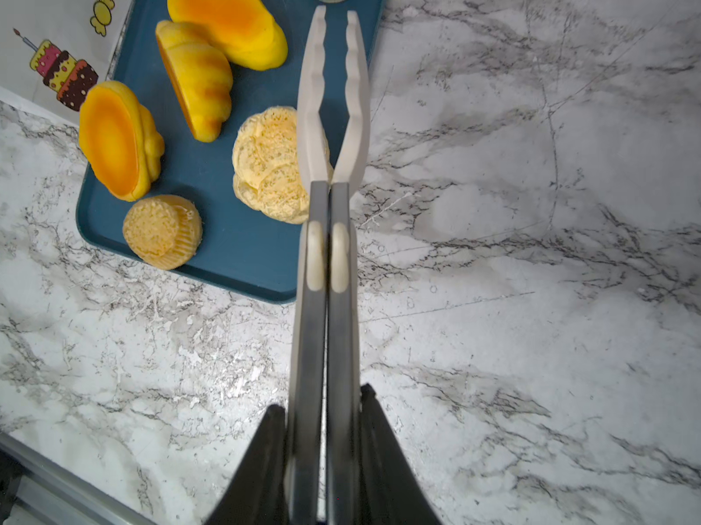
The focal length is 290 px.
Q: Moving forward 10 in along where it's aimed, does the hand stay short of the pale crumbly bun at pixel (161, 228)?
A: no
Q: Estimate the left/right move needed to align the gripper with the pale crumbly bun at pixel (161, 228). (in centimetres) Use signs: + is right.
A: -13.9
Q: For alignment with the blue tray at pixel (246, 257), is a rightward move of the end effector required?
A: no
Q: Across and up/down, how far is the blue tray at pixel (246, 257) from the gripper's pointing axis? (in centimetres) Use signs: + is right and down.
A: (-7.1, 3.9)
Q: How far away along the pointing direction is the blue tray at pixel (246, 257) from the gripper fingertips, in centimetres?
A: 18.6
